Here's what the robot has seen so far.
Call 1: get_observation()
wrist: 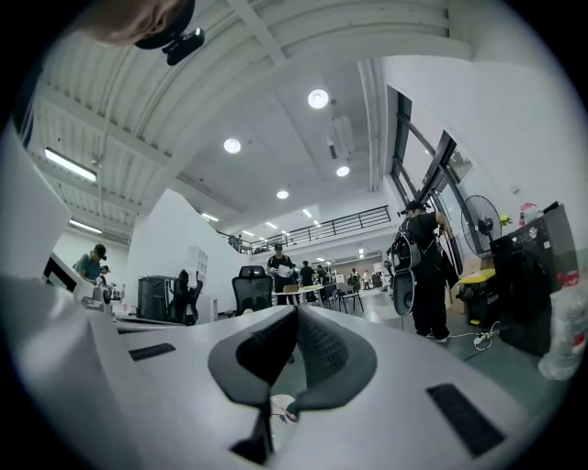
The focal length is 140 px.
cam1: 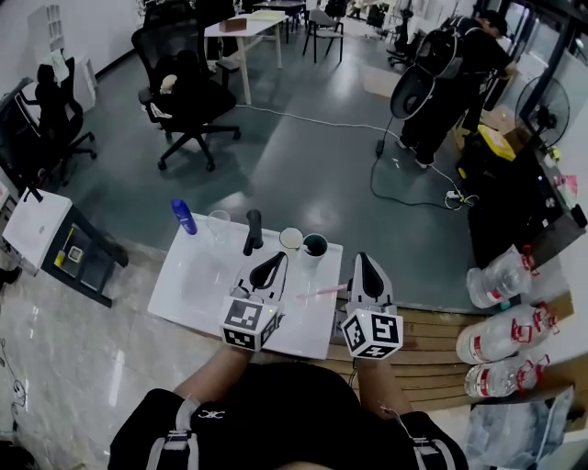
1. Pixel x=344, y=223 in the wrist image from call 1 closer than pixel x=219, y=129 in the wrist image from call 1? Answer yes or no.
no
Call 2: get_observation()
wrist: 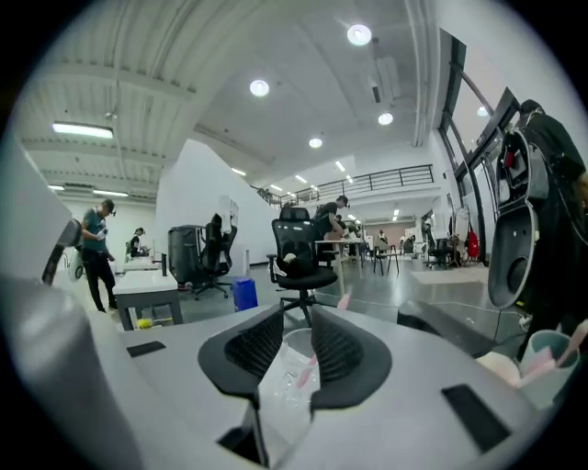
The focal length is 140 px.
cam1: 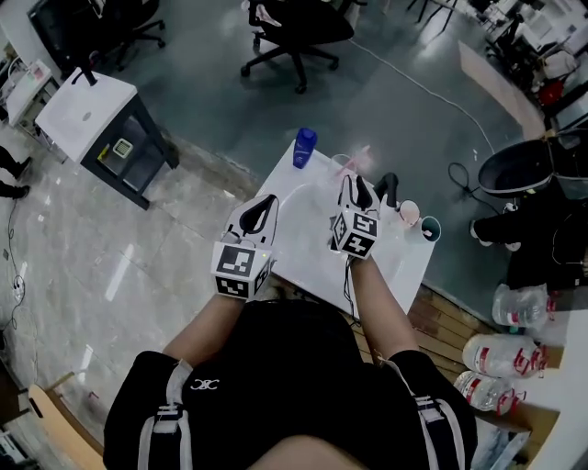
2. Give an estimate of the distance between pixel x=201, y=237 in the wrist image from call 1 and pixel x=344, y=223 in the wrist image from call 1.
5.82 meters
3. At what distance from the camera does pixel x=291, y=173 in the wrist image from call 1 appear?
6.09 meters
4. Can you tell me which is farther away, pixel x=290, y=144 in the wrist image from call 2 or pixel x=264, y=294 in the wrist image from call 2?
pixel x=290, y=144 in the wrist image from call 2
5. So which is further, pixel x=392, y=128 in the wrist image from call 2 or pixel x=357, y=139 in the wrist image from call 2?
pixel x=357, y=139 in the wrist image from call 2
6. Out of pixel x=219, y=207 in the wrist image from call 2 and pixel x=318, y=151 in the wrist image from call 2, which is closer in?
pixel x=219, y=207 in the wrist image from call 2
